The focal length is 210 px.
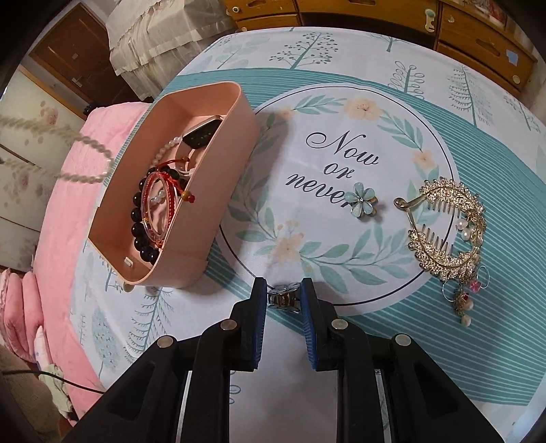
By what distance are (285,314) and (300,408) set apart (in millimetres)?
73

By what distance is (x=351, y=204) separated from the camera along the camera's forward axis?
0.134 m

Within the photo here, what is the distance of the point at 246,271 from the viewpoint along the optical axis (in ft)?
0.468

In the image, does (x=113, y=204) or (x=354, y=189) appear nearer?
(x=354, y=189)

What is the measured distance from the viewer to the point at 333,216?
13.6 cm

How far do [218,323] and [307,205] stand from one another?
0.096 meters

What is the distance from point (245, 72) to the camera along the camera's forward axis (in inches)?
8.07

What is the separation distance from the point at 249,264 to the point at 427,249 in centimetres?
12.2

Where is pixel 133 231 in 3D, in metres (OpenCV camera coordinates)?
(-0.143, -0.003, 0.165)

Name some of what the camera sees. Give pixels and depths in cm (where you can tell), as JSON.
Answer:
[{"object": "red bracelet", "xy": [160, 204]}, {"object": "small metal clip", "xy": [282, 297], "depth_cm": 12.4}, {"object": "gold hair comb", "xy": [443, 232], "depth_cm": 11.2}, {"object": "tablecloth", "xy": [375, 85], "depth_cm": 15.2}, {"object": "blue flower clip", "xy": [360, 203], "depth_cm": 13.0}, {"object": "tray held dark beads", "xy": [140, 225], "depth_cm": 16.9}]

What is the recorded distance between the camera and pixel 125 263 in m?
0.143

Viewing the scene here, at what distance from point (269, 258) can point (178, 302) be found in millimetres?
89

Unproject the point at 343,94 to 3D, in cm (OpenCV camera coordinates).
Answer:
(5.8, -13.2, 15.8)

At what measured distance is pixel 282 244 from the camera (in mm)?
140

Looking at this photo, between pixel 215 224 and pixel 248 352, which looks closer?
pixel 248 352

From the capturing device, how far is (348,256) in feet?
0.418

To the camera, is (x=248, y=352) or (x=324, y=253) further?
(x=324, y=253)

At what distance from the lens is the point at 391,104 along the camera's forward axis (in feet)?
0.471
